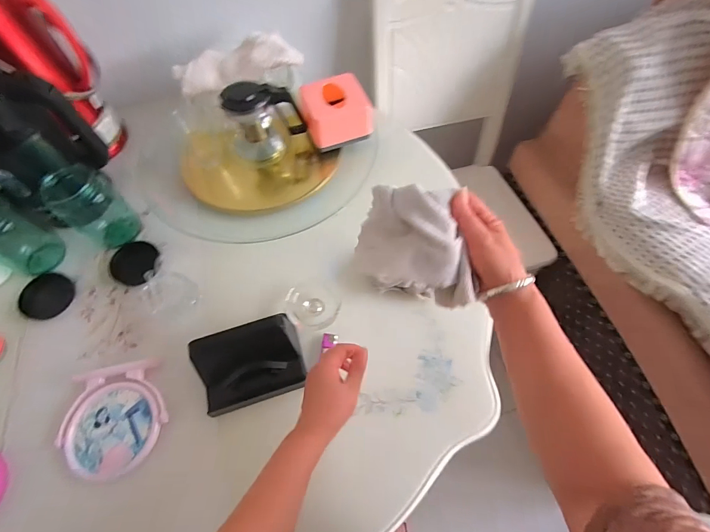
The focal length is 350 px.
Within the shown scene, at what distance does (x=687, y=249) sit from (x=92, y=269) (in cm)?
120.4

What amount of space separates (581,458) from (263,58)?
2.461 feet

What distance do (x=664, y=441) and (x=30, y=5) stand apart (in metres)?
1.474

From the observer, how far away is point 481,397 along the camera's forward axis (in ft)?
1.635

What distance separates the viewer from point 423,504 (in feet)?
3.433

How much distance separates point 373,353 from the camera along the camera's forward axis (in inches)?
20.73

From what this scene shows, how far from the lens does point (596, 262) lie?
0.866 meters

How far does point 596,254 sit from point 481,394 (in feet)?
1.942

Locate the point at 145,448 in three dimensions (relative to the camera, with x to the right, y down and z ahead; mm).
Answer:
(-283, 247, 470)

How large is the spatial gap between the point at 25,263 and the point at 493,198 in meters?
1.128

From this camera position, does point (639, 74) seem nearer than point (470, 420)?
No

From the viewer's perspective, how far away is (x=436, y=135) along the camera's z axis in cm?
108.4

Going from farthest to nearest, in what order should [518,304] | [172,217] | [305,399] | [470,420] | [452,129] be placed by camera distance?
[452,129] > [172,217] > [470,420] > [305,399] > [518,304]

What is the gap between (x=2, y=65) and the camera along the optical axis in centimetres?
53.0

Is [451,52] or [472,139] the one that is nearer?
[451,52]

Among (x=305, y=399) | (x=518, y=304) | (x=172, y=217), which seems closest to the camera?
(x=518, y=304)

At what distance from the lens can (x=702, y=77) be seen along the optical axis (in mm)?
719

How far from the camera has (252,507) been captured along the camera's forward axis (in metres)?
0.311

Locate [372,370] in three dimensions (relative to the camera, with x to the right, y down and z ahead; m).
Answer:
(0.025, 0.154, 0.515)

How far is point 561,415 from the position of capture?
0.289 meters

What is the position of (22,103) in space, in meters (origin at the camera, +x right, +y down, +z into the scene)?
(-0.486, -0.238, 0.508)

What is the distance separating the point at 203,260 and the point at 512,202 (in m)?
0.897
